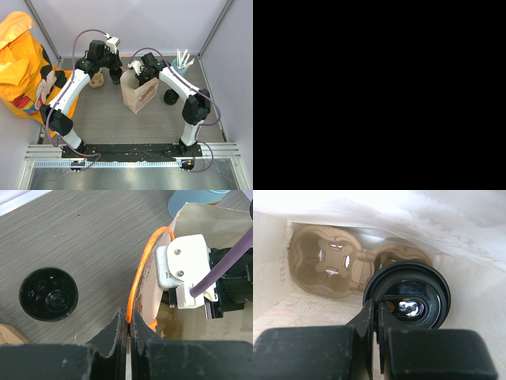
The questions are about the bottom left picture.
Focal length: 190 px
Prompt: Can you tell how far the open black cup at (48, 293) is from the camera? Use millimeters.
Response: around 384 mm

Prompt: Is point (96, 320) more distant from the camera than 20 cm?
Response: yep

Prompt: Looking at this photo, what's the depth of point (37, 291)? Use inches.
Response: around 13.7 in

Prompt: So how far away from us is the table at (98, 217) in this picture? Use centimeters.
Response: around 48.6 cm

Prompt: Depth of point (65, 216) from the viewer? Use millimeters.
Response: around 470 mm

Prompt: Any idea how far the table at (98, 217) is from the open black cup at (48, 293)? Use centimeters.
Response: around 23.3 cm

